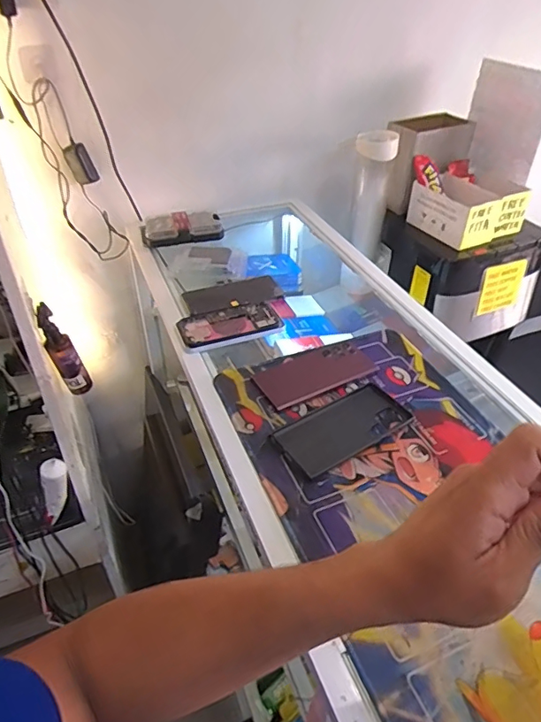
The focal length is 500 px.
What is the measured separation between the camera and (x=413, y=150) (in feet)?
3.570

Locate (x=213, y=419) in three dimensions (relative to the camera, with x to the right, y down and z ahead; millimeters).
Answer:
(-70, 72, 617)

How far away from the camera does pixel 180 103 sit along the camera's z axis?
1.024 metres

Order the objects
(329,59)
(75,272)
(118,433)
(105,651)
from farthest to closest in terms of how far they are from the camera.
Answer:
(118,433) > (329,59) > (75,272) > (105,651)

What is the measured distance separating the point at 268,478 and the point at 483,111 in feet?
3.319

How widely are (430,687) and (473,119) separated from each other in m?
1.146

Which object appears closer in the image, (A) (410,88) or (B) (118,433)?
(A) (410,88)

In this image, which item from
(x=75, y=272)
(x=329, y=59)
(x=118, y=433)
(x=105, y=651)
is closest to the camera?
(x=105, y=651)

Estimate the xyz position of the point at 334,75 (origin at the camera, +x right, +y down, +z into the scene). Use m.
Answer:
(0.141, -0.628, 1.103)

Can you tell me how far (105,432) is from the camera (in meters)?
1.296

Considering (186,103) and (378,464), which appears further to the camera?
(186,103)

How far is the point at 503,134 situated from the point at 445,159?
0.129 meters

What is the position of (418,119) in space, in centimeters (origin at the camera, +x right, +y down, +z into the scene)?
(32.9, -53.6, 111.5)

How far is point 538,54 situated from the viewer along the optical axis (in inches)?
48.57

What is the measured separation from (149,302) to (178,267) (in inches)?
9.96

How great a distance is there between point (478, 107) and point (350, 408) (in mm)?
883

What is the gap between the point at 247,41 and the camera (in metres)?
1.023

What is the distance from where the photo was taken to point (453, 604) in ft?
0.878

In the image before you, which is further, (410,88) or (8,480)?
(410,88)

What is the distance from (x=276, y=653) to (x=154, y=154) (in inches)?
38.69

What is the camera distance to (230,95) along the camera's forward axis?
1.070 metres

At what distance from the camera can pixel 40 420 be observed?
0.940 m

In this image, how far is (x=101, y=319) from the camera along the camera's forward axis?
1.085m
